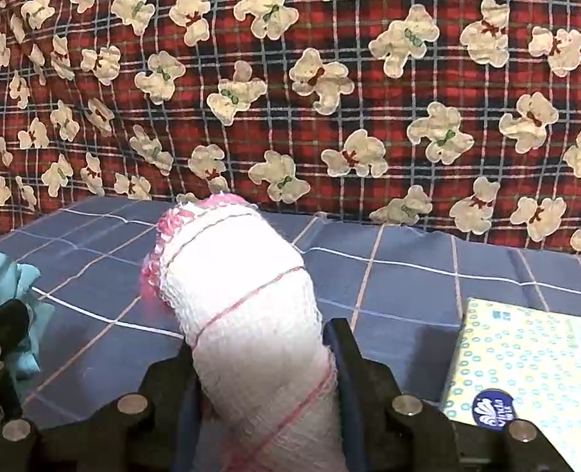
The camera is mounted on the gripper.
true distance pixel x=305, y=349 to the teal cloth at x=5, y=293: 13.9 cm
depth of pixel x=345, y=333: 10.9 cm
